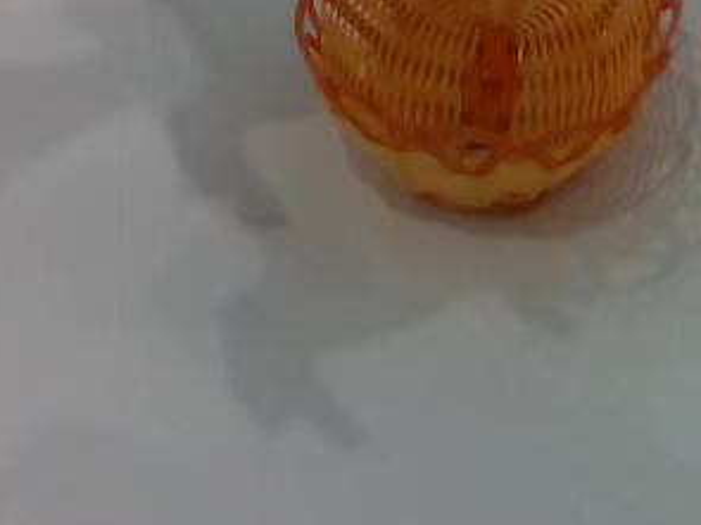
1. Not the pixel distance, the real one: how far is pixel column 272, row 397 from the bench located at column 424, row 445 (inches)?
It comes to 1.8 inches.
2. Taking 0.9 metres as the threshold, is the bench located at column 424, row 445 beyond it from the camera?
no
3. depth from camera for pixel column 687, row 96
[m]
It's about 0.489 metres away.
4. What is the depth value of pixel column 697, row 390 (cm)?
I'd estimate 38.3 centimetres.
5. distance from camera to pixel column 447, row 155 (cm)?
42.2 centimetres or so.
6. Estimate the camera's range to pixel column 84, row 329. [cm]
It's roughly 42.6 centimetres from the lens.
